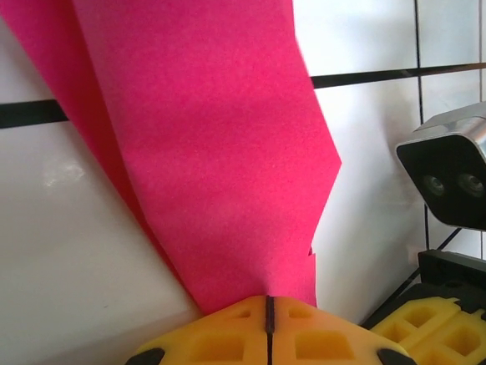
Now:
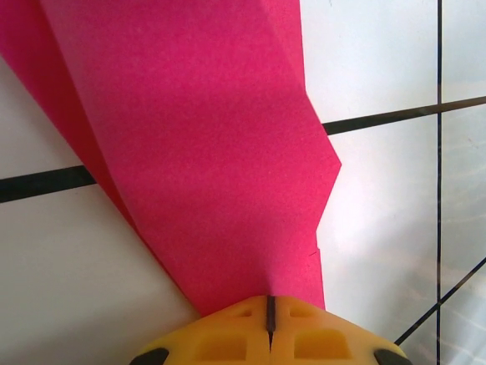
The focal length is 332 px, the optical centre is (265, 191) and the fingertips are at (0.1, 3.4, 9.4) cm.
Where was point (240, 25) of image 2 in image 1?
out of view
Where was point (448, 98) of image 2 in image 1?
[425, 63]
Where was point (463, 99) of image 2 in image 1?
[439, 66]
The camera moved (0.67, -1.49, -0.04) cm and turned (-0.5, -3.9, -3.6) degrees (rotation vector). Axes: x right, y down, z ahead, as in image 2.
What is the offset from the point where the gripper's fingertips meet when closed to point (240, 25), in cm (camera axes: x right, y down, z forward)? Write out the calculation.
Match in image 1: out of view, so can't triangulate
Depth by eye: about 7.5 cm
Right of the camera = (x - centre x) * depth / focal length = (240 - 265) * 7.5 / 332 = -0.6 cm
Down from the camera = (y - centre y) * depth / focal length = (25 - 191) * 7.5 / 332 = -3.8 cm
From the fingertips = (right, down, depth) - fingertips = (-0.6, -3.8, 7.5) - (0.1, 3.4, 9.4) = (-0.7, -7.2, -1.9) cm
Between the fingers? no
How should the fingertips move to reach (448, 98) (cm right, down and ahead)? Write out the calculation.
Match in image 1: (425, 63)
Lens distortion: small
Without the rotation = (425, 63) rotated by (0.5, 3.9, 3.6) degrees = (463, 66)
Disparity in y = 66 - 98 = -32 px
Pixels from centre = 66 - 191 = -125 px
Depth = (focal length * move down - pixels from centre * move ahead) / disparity = (332 * (-1.49) - (-125) * (-0.04)) / (-32) = (-494.68 - 5) / (-32) = -499.68 / (-32) = 15.6 cm
Right of the camera = (x - centre x) * depth / focal length = (448 - 265) * 15.6 / 332 = 8.6 cm
Down from the camera = (y - centre y) * depth / focal length = (98 - 191) * 15.6 / 332 = -4.4 cm
From the fingertips = (right, down, depth) - fingertips = (8.6, -4.4, 15.6) - (0.1, 3.4, 9.4) = (8.5, -7.8, 6.2) cm
Between the fingers? no
